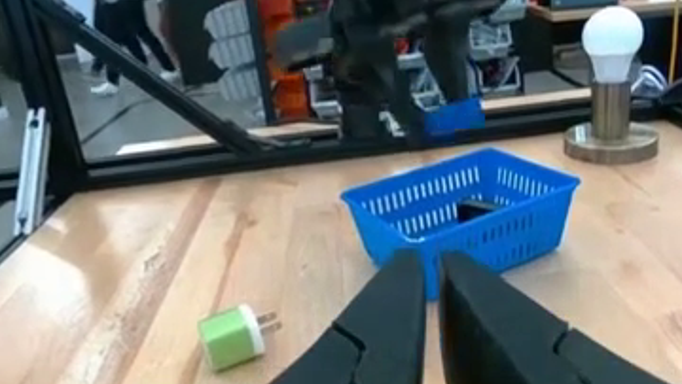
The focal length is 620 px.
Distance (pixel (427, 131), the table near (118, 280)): 29.1 centimetres
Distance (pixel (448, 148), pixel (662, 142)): 23.5 centimetres
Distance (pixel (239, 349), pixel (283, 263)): 13.0 centimetres
